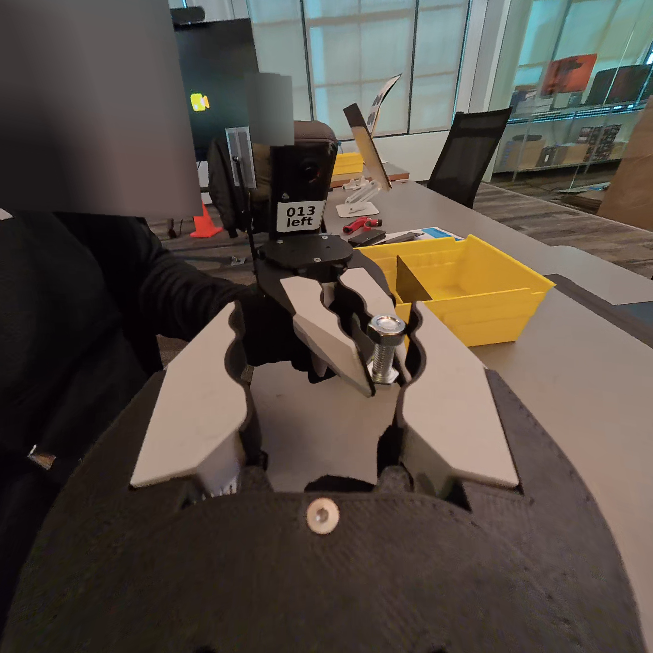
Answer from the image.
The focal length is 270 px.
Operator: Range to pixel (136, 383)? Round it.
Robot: The depth is 28 cm.
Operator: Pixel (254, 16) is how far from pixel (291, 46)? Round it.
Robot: About 54 cm.
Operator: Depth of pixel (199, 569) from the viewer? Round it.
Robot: Estimated at 4 cm.
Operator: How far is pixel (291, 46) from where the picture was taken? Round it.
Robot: About 381 cm.
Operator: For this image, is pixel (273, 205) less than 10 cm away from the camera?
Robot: no
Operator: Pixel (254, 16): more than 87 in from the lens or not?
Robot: yes
